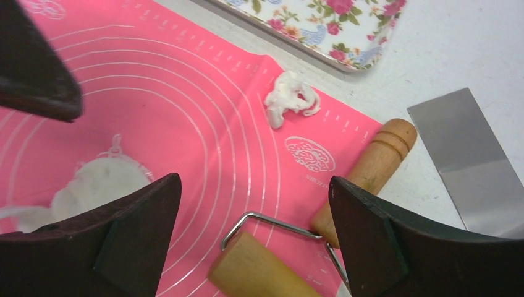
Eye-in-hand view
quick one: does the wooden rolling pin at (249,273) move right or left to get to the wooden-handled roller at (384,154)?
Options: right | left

right

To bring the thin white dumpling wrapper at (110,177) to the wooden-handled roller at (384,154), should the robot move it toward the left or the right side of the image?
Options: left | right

right

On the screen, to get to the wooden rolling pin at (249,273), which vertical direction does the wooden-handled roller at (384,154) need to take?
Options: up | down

down

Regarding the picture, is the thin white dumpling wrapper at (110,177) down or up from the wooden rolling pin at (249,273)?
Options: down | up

up

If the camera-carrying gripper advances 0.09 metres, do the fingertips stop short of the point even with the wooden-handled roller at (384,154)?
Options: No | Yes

No

